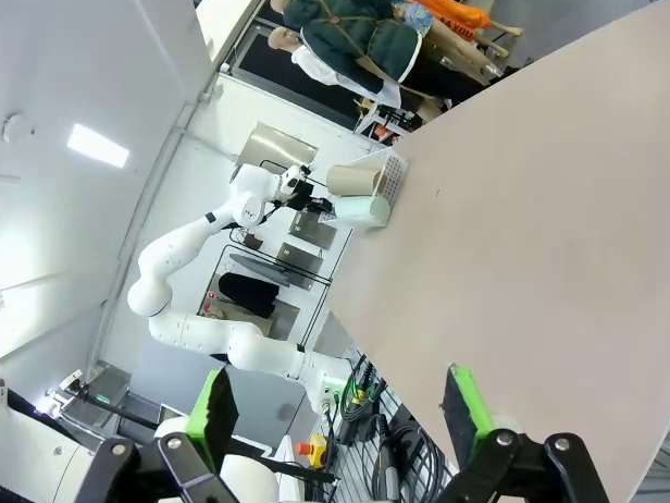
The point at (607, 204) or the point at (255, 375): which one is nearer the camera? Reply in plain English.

The point at (607, 204) is nearer the lens.

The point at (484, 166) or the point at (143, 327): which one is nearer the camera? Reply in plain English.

The point at (484, 166) is nearer the lens.

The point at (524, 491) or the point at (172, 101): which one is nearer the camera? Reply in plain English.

The point at (524, 491) is nearer the lens.

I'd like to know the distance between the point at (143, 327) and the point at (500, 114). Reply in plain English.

Looks like 438.2 cm.

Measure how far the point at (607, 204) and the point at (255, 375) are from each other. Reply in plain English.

409.1 cm

